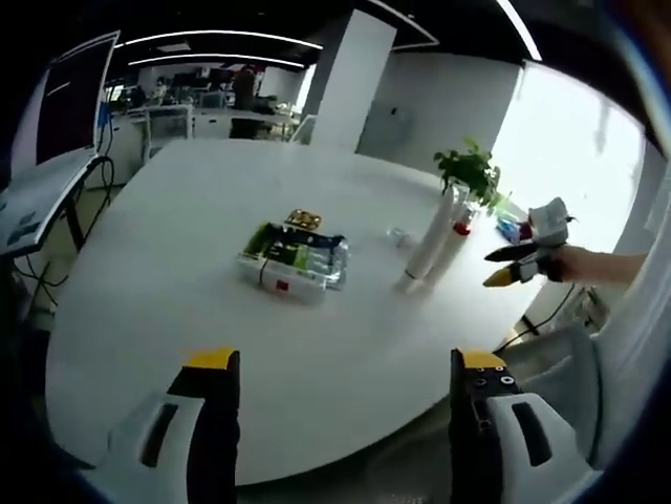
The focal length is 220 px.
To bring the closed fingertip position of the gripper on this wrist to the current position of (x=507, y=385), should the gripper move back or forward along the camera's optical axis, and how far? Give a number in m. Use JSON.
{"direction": "back", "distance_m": 0.064}

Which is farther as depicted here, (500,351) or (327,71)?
(327,71)

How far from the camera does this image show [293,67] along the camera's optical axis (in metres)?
4.106

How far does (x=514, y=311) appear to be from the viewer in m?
0.396

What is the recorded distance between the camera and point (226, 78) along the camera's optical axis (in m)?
3.080

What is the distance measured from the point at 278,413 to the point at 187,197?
0.447 meters

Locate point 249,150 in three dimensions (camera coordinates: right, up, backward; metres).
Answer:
(-0.368, 0.408, -0.776)

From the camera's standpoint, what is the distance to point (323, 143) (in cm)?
271.1

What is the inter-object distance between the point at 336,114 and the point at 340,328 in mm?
2914

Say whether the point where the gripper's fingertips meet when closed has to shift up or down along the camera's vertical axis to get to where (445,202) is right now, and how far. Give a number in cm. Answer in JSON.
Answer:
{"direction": "up", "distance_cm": 11.5}

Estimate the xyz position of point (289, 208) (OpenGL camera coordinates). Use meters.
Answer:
(-0.109, 0.095, -0.467)

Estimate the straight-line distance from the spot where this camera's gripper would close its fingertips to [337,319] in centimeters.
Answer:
15.1

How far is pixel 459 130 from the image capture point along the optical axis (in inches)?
85.74

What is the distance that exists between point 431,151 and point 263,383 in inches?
121.97

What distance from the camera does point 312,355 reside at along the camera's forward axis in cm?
22.2

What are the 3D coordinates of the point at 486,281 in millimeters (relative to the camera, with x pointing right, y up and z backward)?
(231, -47, -293)

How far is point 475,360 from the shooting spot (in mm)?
85

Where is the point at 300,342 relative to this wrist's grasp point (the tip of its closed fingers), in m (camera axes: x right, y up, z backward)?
(-0.042, -0.050, -0.106)

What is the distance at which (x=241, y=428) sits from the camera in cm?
13.5

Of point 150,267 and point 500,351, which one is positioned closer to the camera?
point 150,267

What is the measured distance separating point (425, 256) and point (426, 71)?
3504 mm

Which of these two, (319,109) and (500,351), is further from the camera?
(319,109)

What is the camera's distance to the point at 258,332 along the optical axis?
22.4 centimetres

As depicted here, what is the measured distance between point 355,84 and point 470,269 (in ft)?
9.358

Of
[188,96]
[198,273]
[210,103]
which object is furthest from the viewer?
[188,96]

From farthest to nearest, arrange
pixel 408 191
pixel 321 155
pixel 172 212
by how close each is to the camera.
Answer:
pixel 321 155, pixel 408 191, pixel 172 212

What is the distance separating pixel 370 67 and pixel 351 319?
3.170 meters
